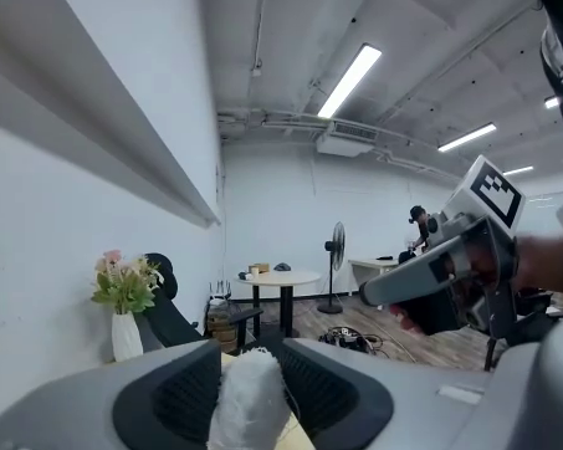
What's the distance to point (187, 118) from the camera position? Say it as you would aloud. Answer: Ninety-three centimetres
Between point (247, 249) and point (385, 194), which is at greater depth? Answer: Point (385, 194)
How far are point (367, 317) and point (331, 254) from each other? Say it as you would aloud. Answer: One hundred twenty-five centimetres
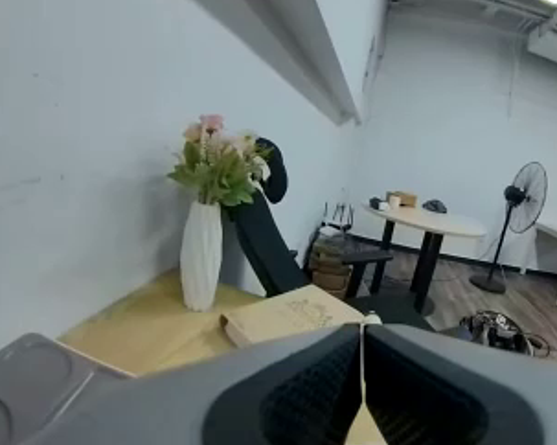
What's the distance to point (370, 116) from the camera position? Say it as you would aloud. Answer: Three hundred forty centimetres
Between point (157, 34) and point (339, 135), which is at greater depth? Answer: Point (339, 135)
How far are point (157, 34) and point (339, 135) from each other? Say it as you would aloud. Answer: Two hundred forty-three centimetres
